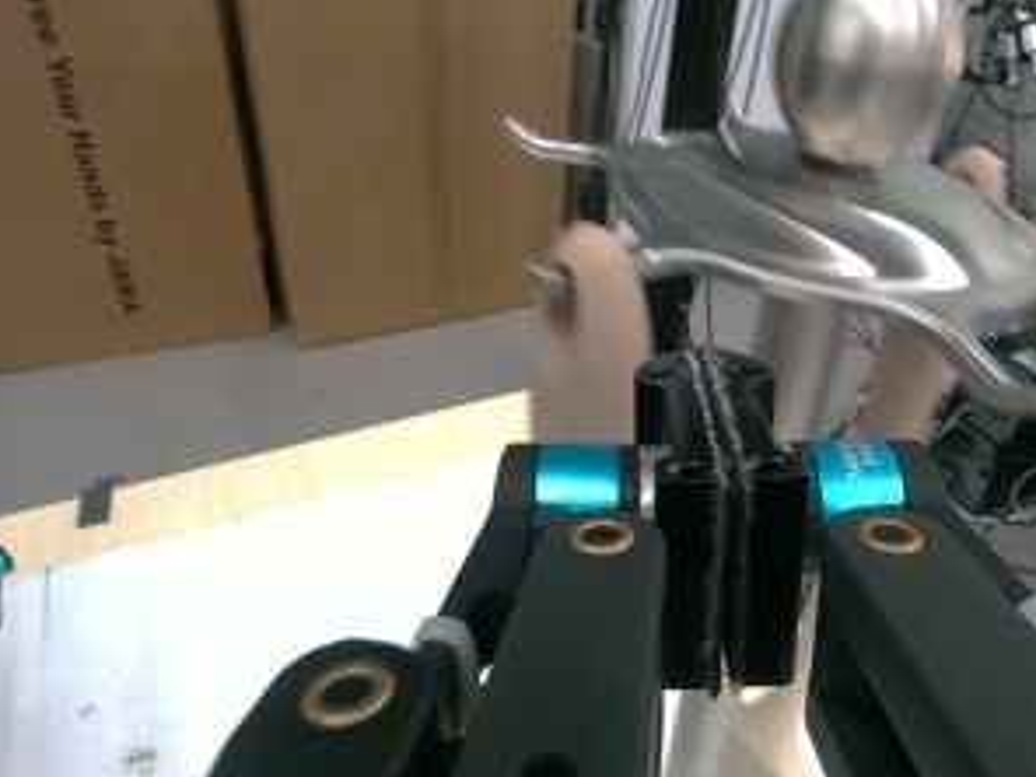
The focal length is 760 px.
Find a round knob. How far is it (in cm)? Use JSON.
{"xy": [855, 40], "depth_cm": 12.5}
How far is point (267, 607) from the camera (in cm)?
51.8
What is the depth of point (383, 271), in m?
1.912
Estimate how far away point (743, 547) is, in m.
0.083
